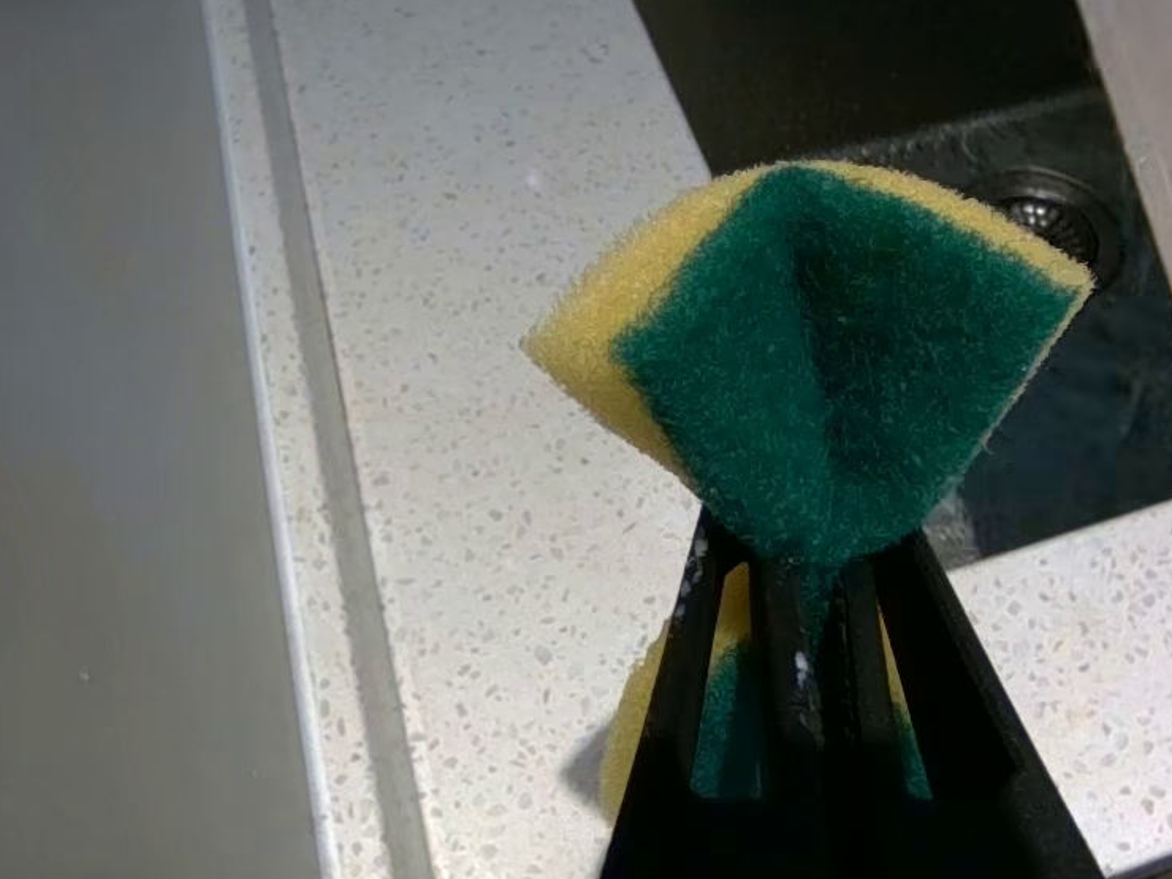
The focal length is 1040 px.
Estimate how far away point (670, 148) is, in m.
0.42
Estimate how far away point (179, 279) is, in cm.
29.4
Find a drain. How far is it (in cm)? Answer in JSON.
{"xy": [1038, 197], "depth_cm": 67.6}
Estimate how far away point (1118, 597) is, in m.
0.33
